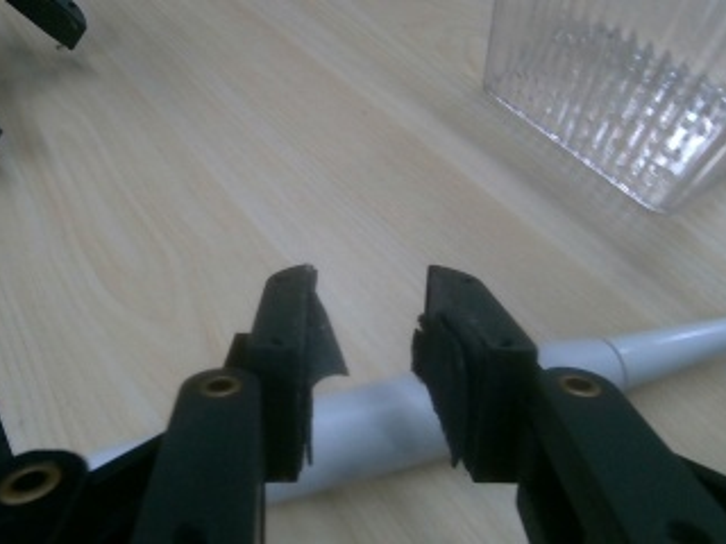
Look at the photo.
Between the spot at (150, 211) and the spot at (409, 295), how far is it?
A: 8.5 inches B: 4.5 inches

B

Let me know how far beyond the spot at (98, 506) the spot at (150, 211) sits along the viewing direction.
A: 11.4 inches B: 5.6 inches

B

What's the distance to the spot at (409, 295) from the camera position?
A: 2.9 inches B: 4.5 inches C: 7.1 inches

C

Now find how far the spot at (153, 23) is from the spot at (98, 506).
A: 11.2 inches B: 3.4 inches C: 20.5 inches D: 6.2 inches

A

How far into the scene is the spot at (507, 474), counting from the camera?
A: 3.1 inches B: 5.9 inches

A

